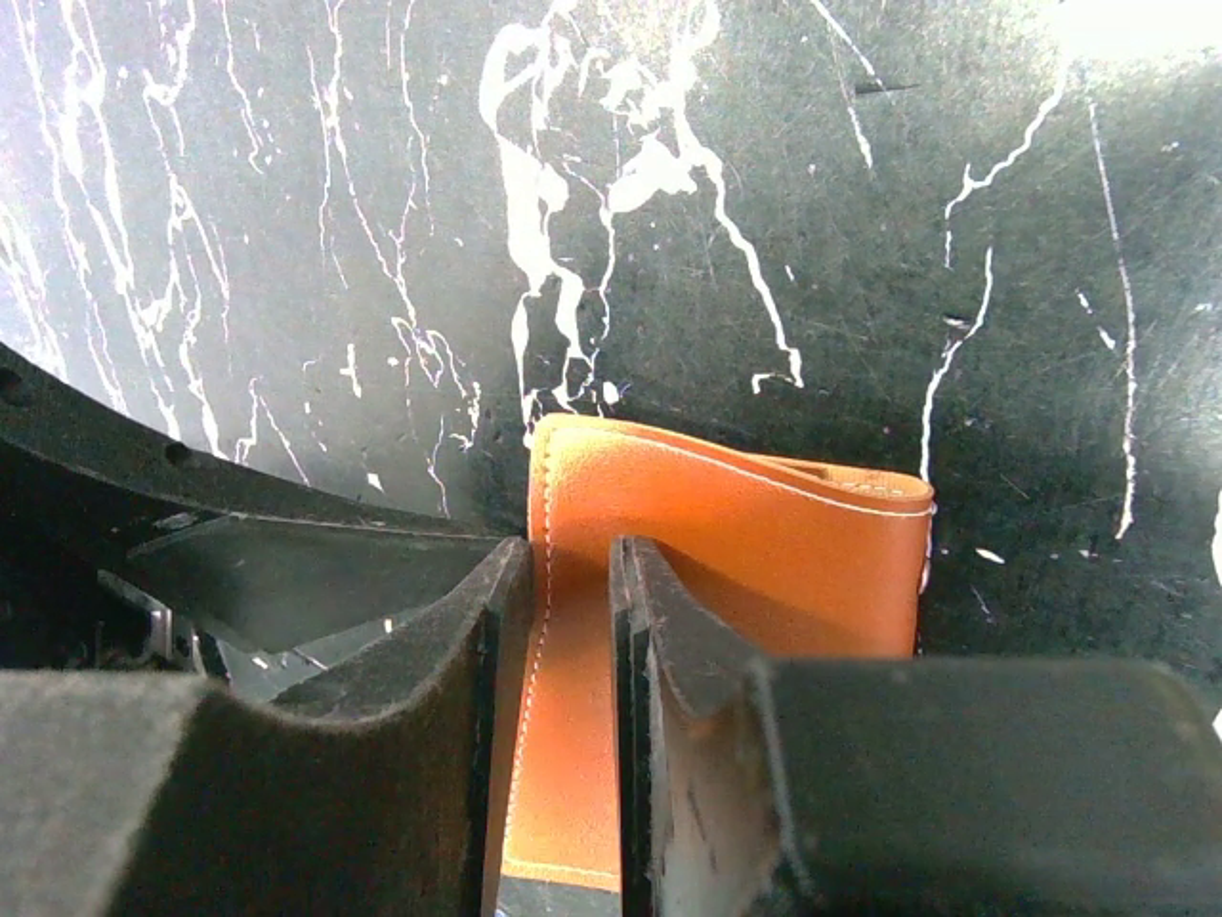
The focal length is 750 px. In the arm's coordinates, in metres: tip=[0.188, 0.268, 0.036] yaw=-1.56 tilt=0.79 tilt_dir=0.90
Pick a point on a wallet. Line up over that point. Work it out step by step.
Wallet: pixel (804, 553)
Going straight down, the gripper lands at: (571, 550)
Gap right in the picture ~ 0.043 m
Gap up in the picture ~ 0.011 m
Picture right, in the arm's axes = (cos(yaw), sin(yaw)) = (cos(-1.56), sin(-1.56)) = (0.011, -1.000)
Picture up, in the arm's axes = (-sin(yaw), cos(yaw)) = (1.000, 0.011)
Move = gap right * picture right + gap up * picture up = 0.043 * (0.011, -1.000) + 0.011 * (1.000, 0.011) = (0.011, -0.043) m
New position = tip + move = (0.188, 0.268) + (0.011, -0.043) = (0.199, 0.225) m
Length of the move = sqrt(0.011**2 + (-0.043)**2) = 0.044 m
Lined up before moving (within 0.02 m)? 0.044 >= 0.02, so no
